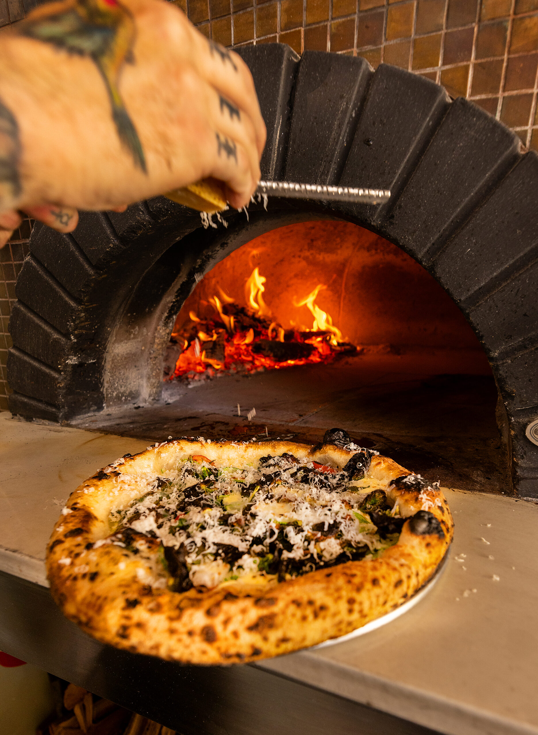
less depth (the sooty oven brick near x=451, y=179 vs the round metal tray) = round metal tray
depth at the pizza (cm) = 43.8
distance the round metal tray near x=392, y=613 to the sooty oven brick near x=451, y=179 (cm) = 44.0
the charred pizza crust near x=232, y=605 depth from viewpoint (cm) = 37.0
